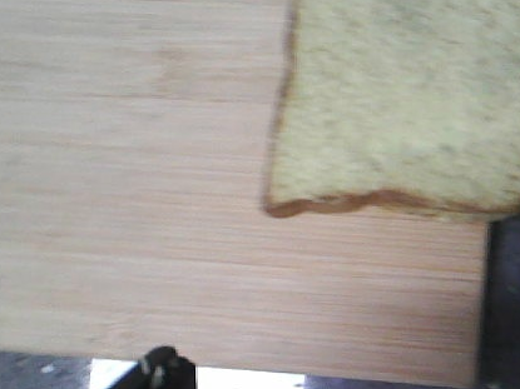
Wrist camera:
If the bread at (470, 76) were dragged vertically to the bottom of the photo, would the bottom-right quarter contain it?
yes

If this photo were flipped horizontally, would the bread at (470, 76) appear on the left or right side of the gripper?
left

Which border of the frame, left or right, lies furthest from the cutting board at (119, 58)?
right

